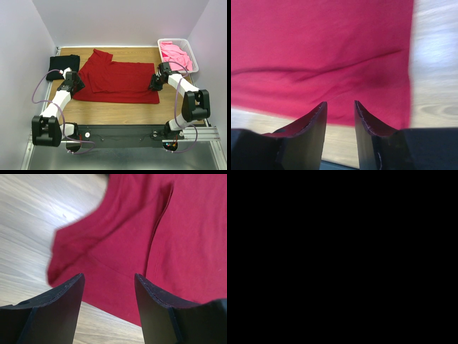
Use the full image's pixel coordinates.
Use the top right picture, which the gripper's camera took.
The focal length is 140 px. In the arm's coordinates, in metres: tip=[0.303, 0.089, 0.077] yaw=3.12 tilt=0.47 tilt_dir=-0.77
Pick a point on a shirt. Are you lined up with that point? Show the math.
Shirt: at (319, 53)
Going straight down, the gripper lands at: (355, 81)
Gap right in the image ≈ -0.048 m
Gap up in the image ≈ 0.035 m
Image right, in the arm's axes = (cos(yaw), sin(yaw)) = (cos(3.12), sin(3.12)) = (-1.000, 0.022)
Image up, in the arm's axes = (-sin(yaw), cos(yaw)) = (-0.022, -1.000)
Move = gap right × image right + gap up × image up = -0.048 × (-1.000, 0.022) + 0.035 × (-0.022, -1.000) = (0.047, -0.036) m
Target = tip + move = (0.303, 0.089) + (0.047, -0.036) = (0.350, 0.053) m
Length of the move = √(0.047² + (-0.036)²) = 0.059 m
Lined up (within 0.02 m)? 0.059 ≥ 0.02, so no
